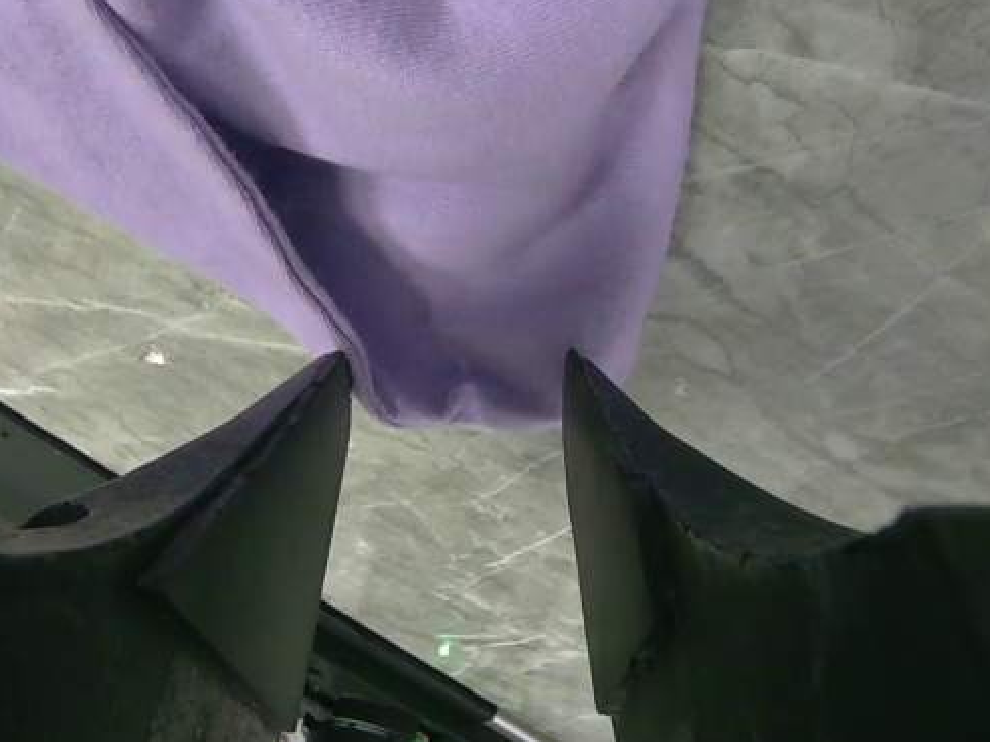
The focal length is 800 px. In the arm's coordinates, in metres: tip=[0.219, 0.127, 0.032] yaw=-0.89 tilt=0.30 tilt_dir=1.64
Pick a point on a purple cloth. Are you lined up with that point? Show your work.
Purple cloth: at (358, 47)
Spot straight below the gripper: (469, 331)
Gap right in the image ≈ -0.007 m
Gap up in the image ≈ 0.070 m
Image right, in the arm's axes = (cos(yaw), sin(yaw)) = (cos(-0.89), sin(-0.89)) = (0.629, -0.777)
Image up, in the arm's axes = (-sin(yaw), cos(yaw)) = (0.777, 0.629)
Move = gap right × image right + gap up × image up = -0.007 × (0.629, -0.777) + 0.070 × (0.777, 0.629) = (0.050, 0.049) m
New position = tip + move = (0.219, 0.127) + (0.050, 0.049) = (0.269, 0.176) m
Distance to move = √(0.050² + 0.049²) = 0.070 m
Lined up (within 0.02 m)? 0.070 ≥ 0.02, so no
